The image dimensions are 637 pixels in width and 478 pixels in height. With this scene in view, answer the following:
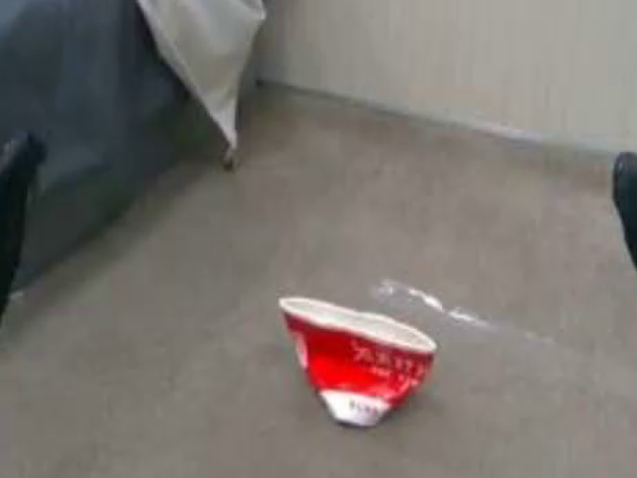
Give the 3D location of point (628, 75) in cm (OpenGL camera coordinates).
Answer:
(47.9, 19.2, -107.0)

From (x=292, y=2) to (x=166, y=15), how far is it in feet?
1.35

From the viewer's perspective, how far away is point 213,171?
3.589 ft

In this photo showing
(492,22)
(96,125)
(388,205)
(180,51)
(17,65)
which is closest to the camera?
(17,65)

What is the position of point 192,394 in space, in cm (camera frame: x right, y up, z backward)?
(-13.7, -12.5, -73.1)

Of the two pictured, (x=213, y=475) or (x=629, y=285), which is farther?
(x=629, y=285)

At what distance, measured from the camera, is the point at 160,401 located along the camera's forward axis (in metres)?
0.72

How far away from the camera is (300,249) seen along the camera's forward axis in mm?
936

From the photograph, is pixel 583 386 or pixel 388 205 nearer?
pixel 583 386

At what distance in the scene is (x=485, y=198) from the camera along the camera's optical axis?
40.92 inches

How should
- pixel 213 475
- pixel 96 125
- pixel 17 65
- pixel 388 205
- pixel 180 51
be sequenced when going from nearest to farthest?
pixel 213 475 → pixel 17 65 → pixel 96 125 → pixel 180 51 → pixel 388 205

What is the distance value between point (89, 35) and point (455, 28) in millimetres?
624

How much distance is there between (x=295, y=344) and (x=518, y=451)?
0.840 feet

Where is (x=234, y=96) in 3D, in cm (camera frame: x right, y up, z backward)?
(-13.6, 17.0, -106.1)

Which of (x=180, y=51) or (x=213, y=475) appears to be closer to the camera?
(x=213, y=475)

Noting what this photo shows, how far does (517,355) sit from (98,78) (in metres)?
0.56

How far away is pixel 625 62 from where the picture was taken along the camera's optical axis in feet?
3.50

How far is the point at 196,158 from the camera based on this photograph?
1.12 meters

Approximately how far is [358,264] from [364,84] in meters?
0.42

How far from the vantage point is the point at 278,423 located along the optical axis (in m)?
0.70

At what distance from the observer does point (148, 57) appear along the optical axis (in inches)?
35.84

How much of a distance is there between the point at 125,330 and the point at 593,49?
780 mm

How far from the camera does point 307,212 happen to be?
100.3 cm
